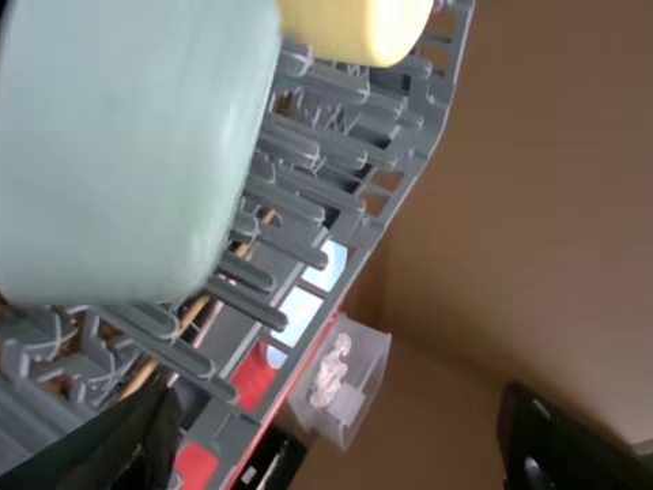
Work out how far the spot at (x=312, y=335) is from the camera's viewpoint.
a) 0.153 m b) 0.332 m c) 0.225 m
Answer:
b
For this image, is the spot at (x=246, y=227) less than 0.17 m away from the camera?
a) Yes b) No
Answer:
b
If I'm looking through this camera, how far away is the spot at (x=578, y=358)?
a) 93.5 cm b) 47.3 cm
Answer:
a
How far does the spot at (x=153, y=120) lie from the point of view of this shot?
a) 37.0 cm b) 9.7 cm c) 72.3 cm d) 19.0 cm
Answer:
b
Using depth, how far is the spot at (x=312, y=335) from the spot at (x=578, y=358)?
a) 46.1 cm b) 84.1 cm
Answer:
b
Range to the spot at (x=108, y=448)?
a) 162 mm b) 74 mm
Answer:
b
